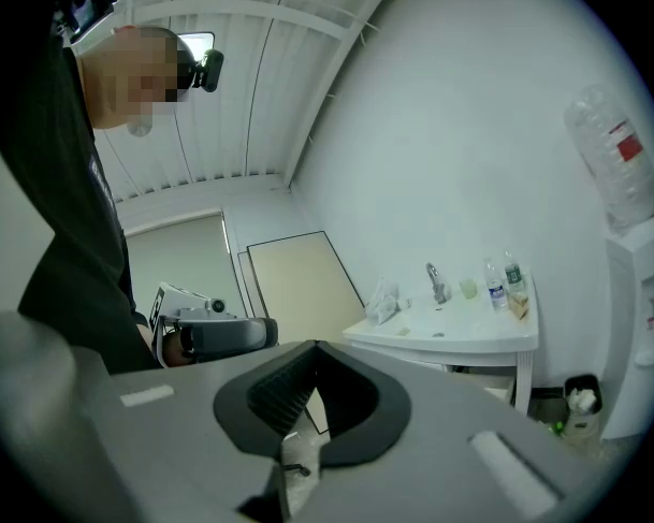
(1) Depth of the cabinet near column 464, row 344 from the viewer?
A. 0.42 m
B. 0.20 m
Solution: A
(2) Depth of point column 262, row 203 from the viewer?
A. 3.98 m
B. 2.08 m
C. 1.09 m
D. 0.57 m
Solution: B
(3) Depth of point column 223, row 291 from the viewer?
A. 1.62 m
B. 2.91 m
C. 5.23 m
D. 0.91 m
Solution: A
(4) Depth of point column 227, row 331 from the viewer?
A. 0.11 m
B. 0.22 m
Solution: A
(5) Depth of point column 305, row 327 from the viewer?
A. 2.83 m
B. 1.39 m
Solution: B
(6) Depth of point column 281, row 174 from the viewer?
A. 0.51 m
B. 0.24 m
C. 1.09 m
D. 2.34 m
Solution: D
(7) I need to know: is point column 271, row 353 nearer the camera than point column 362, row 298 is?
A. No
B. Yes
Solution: B
